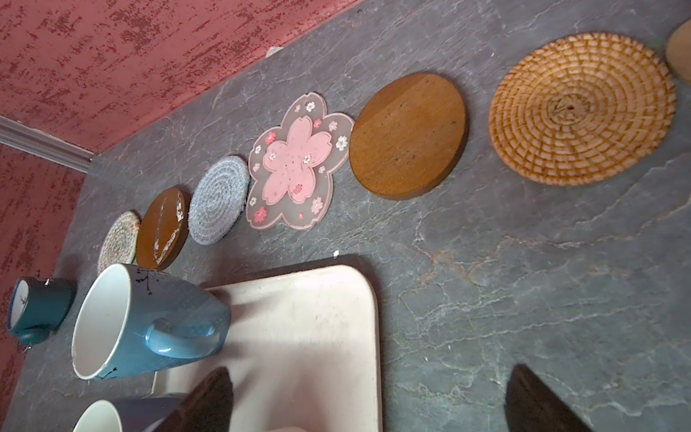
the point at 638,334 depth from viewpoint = 17.5 centimeters
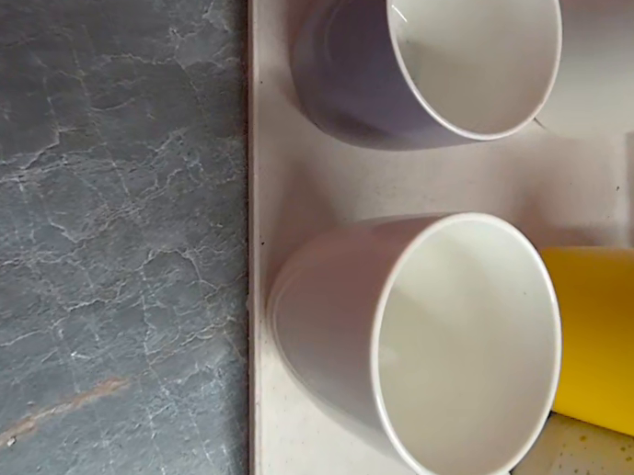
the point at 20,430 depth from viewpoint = 23.7 centimeters
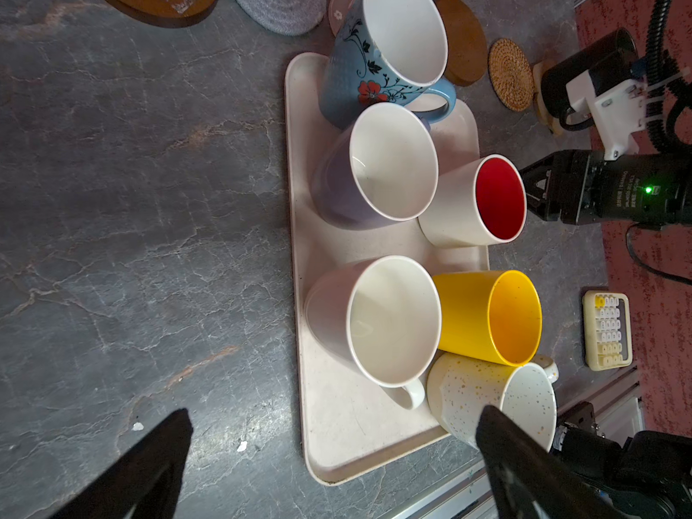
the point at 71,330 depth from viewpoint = 19.1 centimeters
